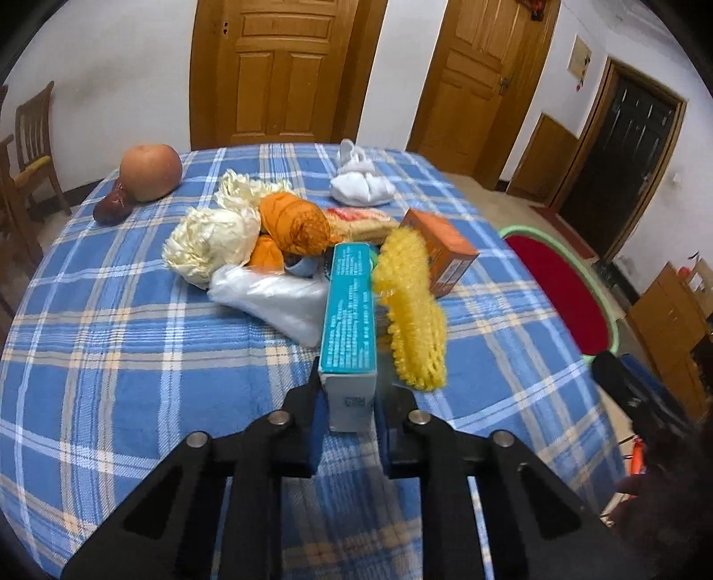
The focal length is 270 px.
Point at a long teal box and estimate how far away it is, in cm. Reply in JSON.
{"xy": [350, 308], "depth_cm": 11.0}
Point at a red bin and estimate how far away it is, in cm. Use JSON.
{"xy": [562, 286], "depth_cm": 37.2}
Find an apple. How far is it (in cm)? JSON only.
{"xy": [152, 172], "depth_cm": 20.3}
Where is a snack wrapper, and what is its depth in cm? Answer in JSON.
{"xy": [361, 223], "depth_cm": 19.7}
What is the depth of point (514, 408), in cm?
15.1
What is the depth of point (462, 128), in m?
1.74
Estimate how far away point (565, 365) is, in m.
0.18
